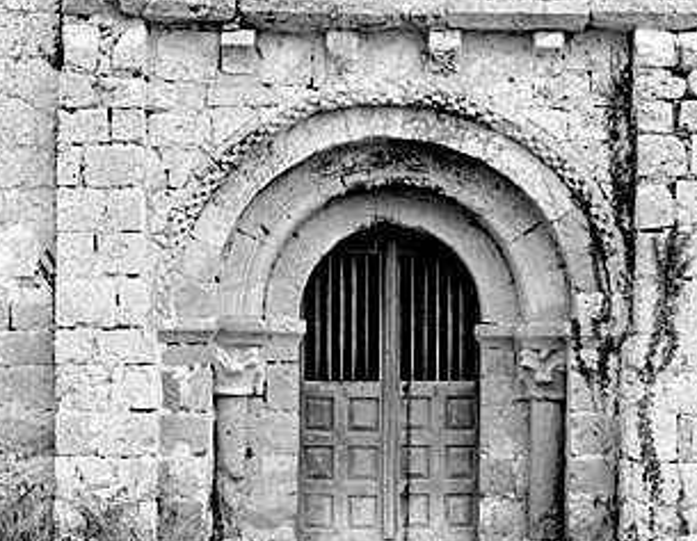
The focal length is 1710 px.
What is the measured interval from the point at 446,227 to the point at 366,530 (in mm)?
2114

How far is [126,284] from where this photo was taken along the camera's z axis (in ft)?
35.6

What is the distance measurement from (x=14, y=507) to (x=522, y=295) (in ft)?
11.7

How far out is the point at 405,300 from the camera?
1173 cm

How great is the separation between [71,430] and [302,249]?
196 centimetres

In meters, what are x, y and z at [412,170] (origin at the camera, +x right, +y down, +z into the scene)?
(0.42, -0.67, 11.36)

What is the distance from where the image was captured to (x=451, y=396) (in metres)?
11.6

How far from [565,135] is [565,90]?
0.30 metres

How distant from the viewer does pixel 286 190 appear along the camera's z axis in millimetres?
11295

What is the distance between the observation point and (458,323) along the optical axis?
11.7 metres

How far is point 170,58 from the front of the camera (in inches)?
436

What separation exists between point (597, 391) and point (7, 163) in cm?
411

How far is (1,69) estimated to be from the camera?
11087 mm

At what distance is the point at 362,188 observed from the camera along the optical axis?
1139 centimetres

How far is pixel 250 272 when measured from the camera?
11250mm

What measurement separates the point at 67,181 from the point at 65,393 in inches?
52.8

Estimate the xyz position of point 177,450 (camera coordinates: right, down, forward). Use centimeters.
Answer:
(-110, 116, 1101)

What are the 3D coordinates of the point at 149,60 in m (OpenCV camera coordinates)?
(-1.29, -1.36, 11.05)
